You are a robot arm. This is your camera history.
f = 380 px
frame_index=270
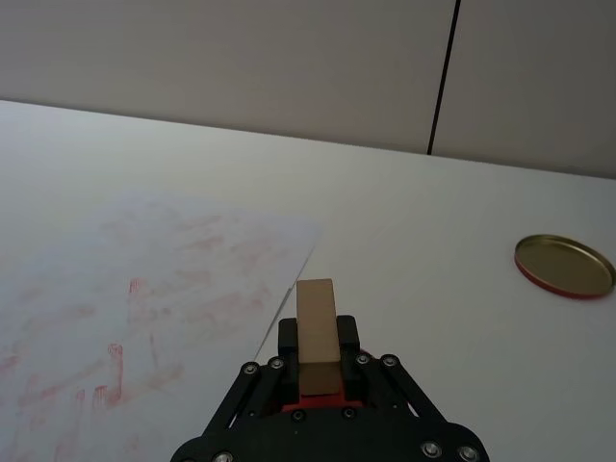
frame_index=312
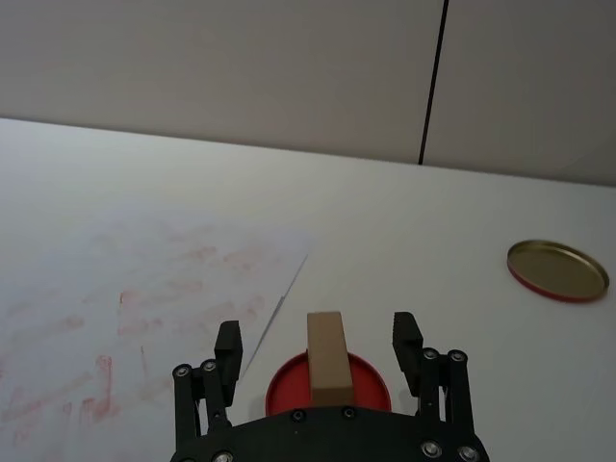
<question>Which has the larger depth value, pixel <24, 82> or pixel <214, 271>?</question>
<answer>Pixel <24, 82></answer>
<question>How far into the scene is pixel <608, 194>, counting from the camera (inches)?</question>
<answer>14.4 inches</answer>
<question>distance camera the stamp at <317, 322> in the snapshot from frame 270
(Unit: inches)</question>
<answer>6.6 inches</answer>
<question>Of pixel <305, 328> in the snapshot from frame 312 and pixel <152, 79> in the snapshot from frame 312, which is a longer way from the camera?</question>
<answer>Pixel <152, 79> in the snapshot from frame 312</answer>
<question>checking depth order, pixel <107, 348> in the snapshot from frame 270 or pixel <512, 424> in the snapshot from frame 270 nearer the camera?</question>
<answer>Pixel <512, 424> in the snapshot from frame 270</answer>
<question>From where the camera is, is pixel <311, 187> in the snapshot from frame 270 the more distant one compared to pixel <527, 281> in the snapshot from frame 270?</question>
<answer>Yes</answer>
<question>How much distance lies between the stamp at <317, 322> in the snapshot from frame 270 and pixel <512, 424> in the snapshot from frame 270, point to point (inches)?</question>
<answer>4.7 inches</answer>
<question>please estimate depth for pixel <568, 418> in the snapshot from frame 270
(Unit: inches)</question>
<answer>7.7 inches</answer>
